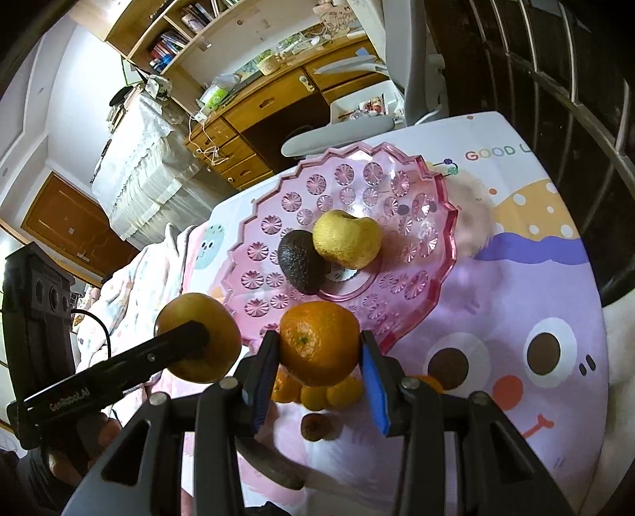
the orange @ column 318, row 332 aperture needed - 4 cm
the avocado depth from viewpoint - 27 cm
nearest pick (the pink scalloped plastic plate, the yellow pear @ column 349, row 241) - the yellow pear
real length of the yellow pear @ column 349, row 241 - 7 cm
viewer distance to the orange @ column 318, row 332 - 11 cm
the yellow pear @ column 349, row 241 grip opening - 5 cm
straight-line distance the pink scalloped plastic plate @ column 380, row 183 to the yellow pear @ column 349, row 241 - 10 cm
